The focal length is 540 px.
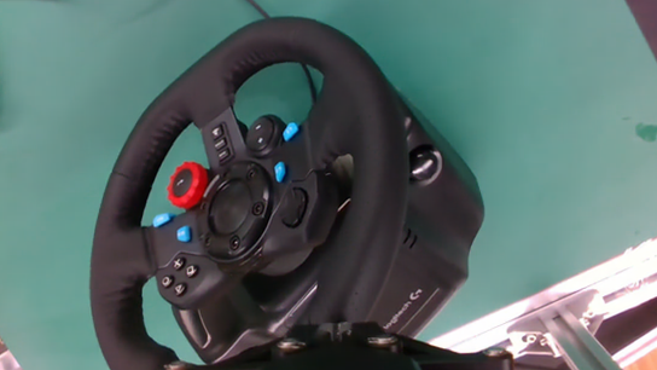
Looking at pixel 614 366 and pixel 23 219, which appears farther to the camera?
pixel 23 219

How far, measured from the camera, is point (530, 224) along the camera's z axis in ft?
1.743

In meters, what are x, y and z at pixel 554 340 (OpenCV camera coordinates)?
(0.210, 0.144, 0.501)

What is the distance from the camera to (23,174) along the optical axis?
549mm

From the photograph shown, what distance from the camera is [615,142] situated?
1.674 feet

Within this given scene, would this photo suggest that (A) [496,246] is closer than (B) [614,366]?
No

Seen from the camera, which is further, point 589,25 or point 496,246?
point 496,246

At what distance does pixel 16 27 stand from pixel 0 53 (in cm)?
3.0

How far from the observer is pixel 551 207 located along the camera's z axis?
1.728 ft

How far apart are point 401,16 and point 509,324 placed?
0.322 metres

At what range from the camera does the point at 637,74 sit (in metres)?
0.496

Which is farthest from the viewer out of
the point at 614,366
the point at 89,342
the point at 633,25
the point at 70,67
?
the point at 89,342

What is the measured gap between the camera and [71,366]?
22.97 inches

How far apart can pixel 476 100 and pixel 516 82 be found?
1.54 inches

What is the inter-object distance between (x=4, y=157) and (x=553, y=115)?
0.533 meters

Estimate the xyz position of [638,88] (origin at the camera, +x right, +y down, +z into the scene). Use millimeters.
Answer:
(285, -88, 499)

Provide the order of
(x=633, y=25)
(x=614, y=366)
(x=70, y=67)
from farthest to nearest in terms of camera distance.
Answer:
1. (x=70, y=67)
2. (x=633, y=25)
3. (x=614, y=366)

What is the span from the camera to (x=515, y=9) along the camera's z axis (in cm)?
49.2

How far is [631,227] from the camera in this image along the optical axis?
20.72 inches

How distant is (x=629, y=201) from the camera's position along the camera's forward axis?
1.709ft

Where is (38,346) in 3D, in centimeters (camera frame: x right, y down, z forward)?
(-30.5, 17.0, 57.9)

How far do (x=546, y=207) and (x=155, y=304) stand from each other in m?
0.408

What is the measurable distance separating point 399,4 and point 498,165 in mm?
177
